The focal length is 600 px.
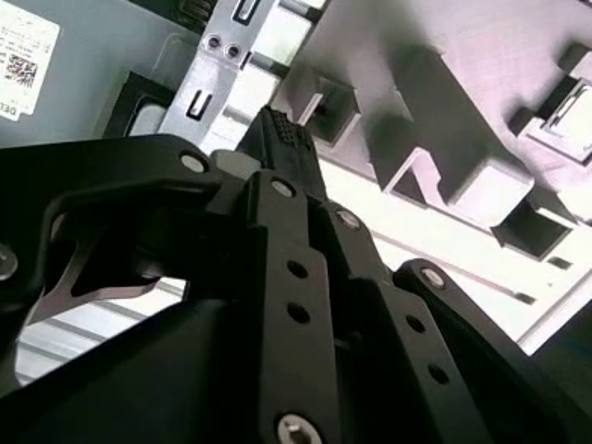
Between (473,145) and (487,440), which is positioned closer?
(487,440)

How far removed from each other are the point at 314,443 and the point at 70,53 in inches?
6.92

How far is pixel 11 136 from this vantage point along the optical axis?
8.49 inches

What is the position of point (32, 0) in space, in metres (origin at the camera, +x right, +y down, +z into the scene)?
(-0.088, -0.074, 0.188)

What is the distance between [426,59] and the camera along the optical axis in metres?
0.361

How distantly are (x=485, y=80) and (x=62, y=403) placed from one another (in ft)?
1.190

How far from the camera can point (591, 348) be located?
1.769 meters

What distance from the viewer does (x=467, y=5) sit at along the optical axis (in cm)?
35.1

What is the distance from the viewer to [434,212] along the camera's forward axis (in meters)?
0.444

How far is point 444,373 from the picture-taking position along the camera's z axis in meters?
0.089

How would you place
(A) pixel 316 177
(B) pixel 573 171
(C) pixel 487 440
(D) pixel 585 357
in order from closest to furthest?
(C) pixel 487 440 → (A) pixel 316 177 → (B) pixel 573 171 → (D) pixel 585 357

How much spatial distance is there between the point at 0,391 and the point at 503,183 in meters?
0.224

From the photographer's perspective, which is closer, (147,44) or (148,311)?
(147,44)

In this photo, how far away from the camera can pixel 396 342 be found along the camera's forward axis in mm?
91

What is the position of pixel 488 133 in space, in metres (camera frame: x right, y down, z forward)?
(0.085, -0.040, 0.273)

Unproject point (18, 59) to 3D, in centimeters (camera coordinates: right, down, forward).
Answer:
(-9.8, -5.7, 19.9)

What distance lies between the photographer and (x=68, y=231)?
9.4 centimetres

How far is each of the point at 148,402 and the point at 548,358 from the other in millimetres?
1891

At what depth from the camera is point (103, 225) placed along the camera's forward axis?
0.339 feet

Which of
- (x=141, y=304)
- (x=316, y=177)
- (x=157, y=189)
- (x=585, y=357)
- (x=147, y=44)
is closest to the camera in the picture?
(x=157, y=189)

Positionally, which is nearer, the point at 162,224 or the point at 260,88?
the point at 162,224

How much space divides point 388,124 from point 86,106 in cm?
22.9

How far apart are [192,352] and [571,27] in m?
0.359
